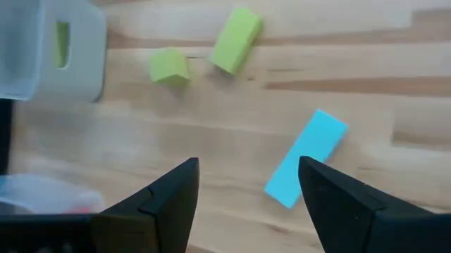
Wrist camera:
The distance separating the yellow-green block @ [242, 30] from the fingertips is sixteen centimetres.
